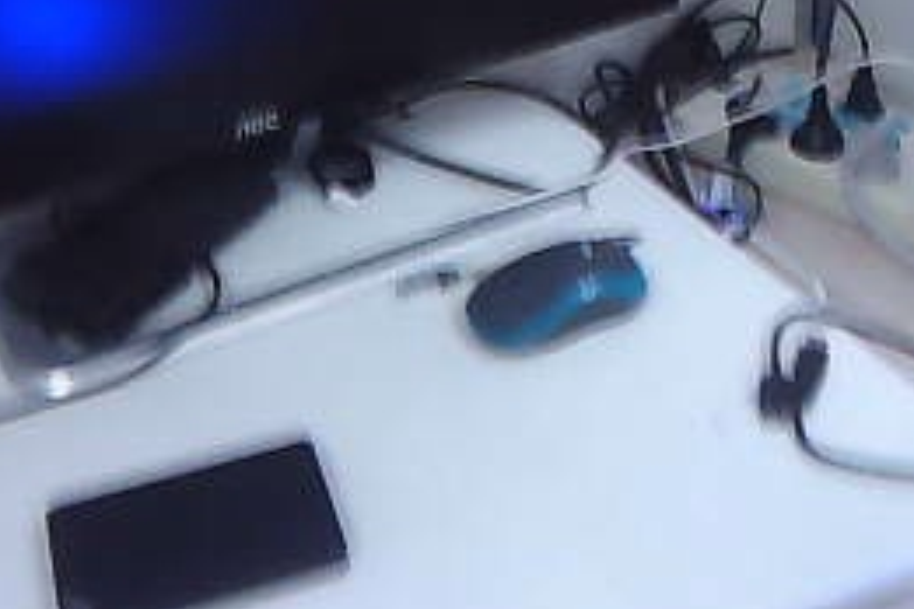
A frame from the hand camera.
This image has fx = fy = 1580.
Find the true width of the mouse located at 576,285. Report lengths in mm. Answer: I'd estimate 50 millimetres.
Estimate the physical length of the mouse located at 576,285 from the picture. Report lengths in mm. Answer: around 93 millimetres
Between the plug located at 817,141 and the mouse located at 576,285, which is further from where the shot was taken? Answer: It would be the plug.
